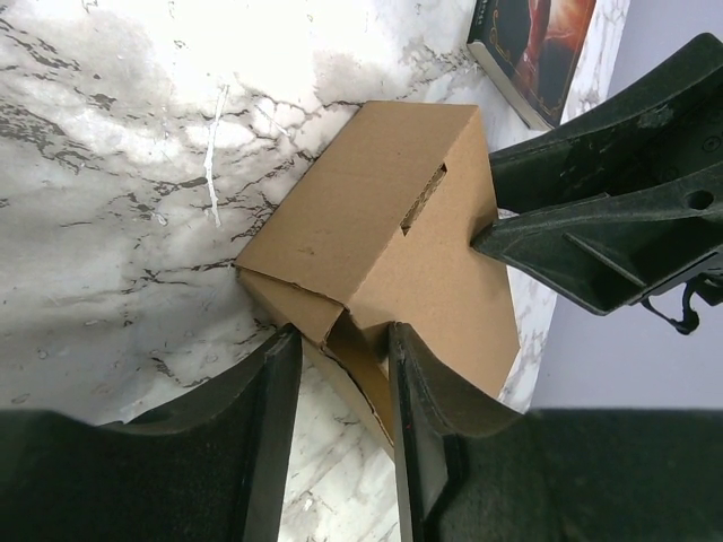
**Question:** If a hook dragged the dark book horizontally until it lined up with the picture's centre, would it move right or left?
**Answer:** left

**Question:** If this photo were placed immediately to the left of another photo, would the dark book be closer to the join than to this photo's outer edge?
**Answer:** yes

